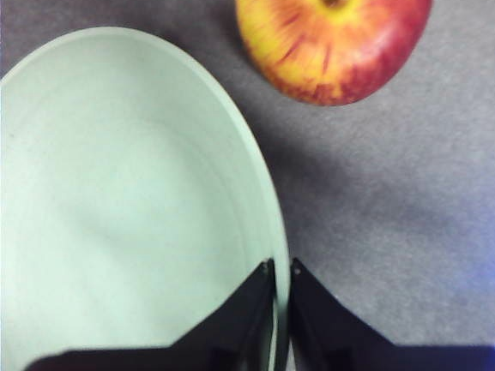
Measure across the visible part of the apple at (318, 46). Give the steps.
True size ≈ 6.6 cm
Edges: (245, 46), (414, 46)
Size in pixels = 414 - 245 = 169 px
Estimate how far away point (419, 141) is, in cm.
18.3
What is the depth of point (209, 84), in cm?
12.4
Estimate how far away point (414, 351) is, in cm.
5.6
